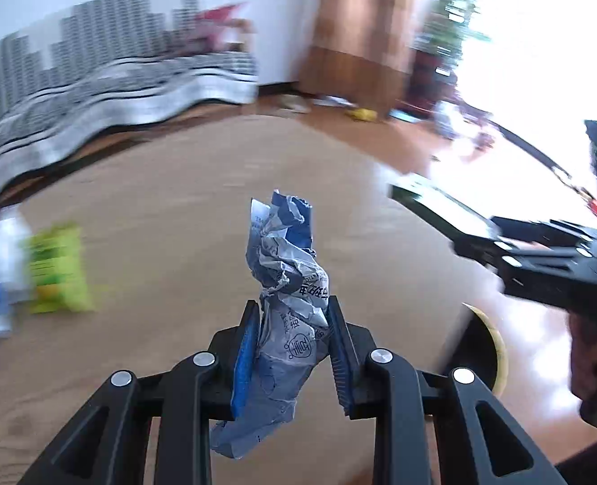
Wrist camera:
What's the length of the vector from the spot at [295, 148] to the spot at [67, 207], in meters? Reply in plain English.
The spot at [295, 148] and the spot at [67, 207] sit about 0.374m from each other.
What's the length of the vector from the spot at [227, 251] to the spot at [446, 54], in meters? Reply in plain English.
The spot at [227, 251] and the spot at [446, 54] sit about 2.580m from each other.
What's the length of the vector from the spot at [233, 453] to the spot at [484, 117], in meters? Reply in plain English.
The spot at [233, 453] and the spot at [484, 117] sit about 2.649m from each other.
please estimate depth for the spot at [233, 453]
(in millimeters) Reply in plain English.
The spot at [233, 453] sits 90mm from the camera.
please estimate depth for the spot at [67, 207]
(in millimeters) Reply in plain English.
The estimated depth of the spot at [67, 207] from the camera is 292mm.
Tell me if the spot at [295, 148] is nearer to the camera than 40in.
yes
